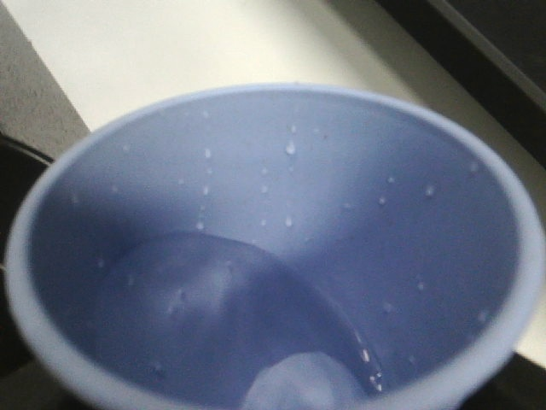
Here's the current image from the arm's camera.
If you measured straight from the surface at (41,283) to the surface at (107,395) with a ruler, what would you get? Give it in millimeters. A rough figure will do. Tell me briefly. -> Approximately 26 mm.
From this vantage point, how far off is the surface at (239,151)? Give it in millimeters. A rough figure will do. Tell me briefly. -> About 124 mm.
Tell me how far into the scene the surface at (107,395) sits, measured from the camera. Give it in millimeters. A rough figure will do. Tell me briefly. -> Depth: 63 mm.
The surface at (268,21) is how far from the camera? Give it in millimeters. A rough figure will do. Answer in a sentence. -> The surface at (268,21) sits about 366 mm away.
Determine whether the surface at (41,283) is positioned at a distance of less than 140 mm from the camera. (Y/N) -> Y
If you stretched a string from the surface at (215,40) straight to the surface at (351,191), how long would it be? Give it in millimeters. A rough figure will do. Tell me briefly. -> Around 321 mm.
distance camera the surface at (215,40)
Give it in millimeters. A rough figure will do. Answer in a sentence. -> I'd say 391 mm.
